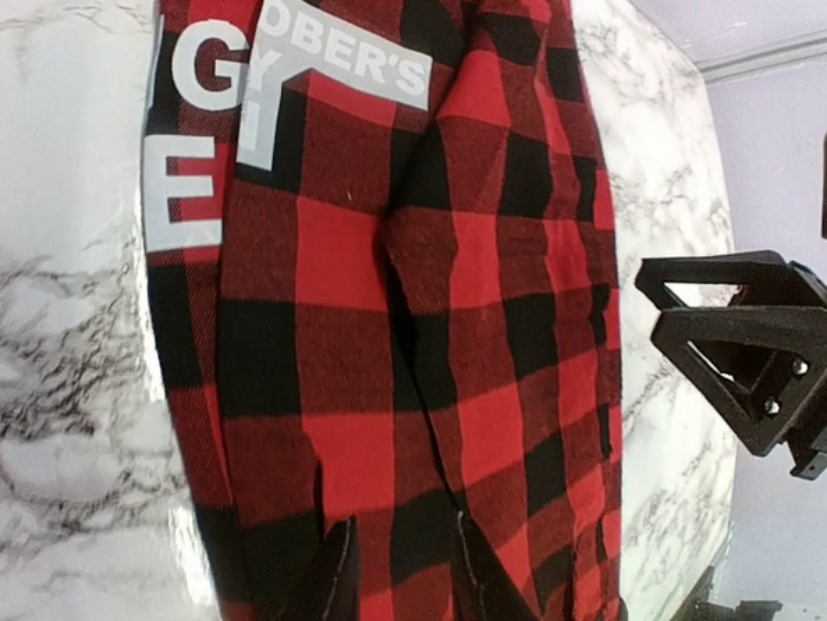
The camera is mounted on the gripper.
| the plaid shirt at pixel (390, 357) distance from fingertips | 8.3 cm |
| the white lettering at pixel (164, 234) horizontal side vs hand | left |
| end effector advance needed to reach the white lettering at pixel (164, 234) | 6.4 cm |
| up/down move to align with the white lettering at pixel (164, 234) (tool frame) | up 5.0 cm |
